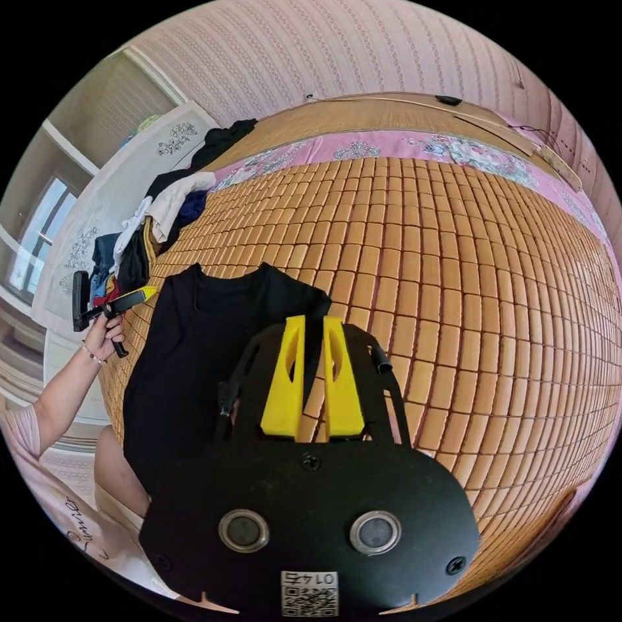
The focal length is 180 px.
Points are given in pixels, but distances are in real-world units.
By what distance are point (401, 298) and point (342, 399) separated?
0.145m

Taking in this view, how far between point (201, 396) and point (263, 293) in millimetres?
170

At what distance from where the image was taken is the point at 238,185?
424mm

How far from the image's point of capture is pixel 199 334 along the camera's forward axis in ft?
0.832

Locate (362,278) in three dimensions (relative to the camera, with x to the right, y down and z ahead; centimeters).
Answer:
(5.7, -3.6, 19.8)

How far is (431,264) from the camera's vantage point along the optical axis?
17.5 centimetres

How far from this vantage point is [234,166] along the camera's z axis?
524 mm

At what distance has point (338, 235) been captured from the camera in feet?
0.761

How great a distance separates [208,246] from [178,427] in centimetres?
34.6

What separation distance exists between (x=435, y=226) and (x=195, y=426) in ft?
1.376

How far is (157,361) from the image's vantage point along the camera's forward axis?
0.881 ft

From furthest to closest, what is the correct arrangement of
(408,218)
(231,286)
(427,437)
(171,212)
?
(171,212) > (231,286) > (408,218) > (427,437)

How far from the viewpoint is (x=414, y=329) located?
6.33 inches

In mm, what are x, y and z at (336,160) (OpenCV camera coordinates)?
(54, -317, 311)

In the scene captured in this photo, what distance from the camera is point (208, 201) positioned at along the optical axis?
1.508 ft

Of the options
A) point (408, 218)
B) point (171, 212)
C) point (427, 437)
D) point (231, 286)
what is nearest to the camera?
point (427, 437)

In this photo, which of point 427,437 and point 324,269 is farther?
point 324,269

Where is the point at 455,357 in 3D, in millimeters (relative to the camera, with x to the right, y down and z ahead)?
(135, 42, 137)

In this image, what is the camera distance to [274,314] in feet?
0.706

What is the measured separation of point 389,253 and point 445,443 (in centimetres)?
20.7

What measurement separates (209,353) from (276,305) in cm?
12.5

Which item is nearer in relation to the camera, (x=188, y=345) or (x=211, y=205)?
(x=188, y=345)
